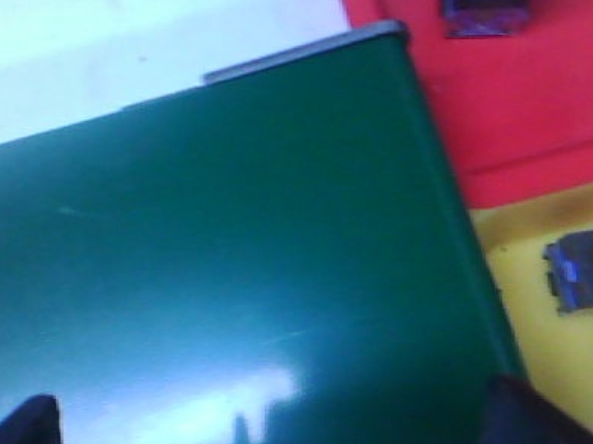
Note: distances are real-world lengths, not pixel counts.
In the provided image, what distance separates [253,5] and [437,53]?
0.092 metres

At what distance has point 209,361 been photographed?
0.826ft

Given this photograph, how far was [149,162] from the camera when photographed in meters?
0.269

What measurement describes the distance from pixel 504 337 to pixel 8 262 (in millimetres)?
174

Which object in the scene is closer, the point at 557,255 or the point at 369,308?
the point at 369,308

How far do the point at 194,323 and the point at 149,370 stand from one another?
0.022m

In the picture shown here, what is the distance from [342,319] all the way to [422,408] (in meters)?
0.039

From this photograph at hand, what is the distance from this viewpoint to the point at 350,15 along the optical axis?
0.326m

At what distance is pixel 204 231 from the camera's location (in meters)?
0.263

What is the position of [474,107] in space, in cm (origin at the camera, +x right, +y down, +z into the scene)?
(8.0, -5.2, 34.4)

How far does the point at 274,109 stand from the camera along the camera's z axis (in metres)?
0.273

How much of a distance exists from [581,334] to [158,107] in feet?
0.652

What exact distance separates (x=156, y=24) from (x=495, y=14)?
0.517ft

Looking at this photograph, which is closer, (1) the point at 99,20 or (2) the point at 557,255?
(2) the point at 557,255

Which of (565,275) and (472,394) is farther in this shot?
(565,275)

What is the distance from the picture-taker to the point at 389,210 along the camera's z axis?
263 mm

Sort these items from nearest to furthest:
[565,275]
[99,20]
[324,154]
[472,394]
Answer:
[472,394] → [324,154] → [565,275] → [99,20]

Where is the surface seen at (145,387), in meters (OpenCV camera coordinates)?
(-0.051, 0.056, 0.250)

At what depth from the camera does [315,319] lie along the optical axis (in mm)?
254

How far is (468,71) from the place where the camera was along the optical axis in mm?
349

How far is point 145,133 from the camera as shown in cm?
27.2

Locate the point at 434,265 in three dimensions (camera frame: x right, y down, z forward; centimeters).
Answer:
(4.7, 1.5, 25.8)

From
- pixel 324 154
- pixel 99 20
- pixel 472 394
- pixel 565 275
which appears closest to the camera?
pixel 472 394
